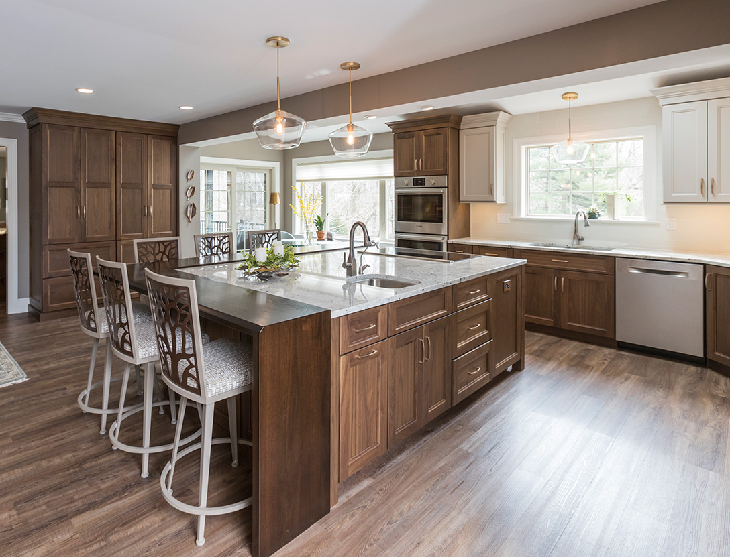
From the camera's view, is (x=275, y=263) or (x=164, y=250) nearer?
(x=275, y=263)

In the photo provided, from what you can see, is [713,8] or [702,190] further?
[702,190]

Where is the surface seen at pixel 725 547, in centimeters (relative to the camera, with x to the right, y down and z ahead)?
(138, 103, 175)

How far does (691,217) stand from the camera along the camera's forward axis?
13.9 feet

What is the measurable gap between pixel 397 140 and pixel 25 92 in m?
3.85

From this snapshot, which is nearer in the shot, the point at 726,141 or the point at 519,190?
the point at 726,141

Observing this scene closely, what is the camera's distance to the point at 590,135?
4820 mm

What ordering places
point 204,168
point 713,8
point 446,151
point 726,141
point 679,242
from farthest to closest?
point 204,168, point 446,151, point 679,242, point 726,141, point 713,8

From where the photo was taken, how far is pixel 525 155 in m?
5.39

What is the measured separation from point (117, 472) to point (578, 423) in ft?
8.47

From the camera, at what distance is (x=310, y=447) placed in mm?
1862

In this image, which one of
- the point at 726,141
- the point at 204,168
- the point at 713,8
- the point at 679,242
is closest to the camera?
the point at 713,8

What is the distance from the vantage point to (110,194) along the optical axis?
18.5 feet

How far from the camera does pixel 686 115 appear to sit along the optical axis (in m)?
3.79

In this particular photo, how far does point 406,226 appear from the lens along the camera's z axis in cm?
568

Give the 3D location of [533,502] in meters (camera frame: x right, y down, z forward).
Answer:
(0.75, 1.00, 2.04)

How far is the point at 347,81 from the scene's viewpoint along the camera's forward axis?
3863 millimetres

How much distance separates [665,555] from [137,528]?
81.2 inches

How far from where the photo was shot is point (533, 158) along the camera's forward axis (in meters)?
5.39

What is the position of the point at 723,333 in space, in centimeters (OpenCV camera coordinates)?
(279, 43, 355)

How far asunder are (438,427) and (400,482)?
0.61 metres

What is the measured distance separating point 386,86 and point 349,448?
2.81 metres

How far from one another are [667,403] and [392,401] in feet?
6.69
